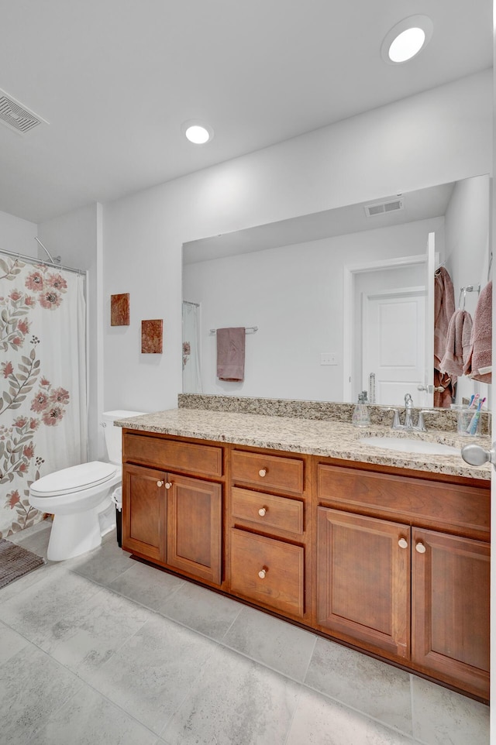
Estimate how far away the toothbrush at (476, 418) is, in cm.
141.8
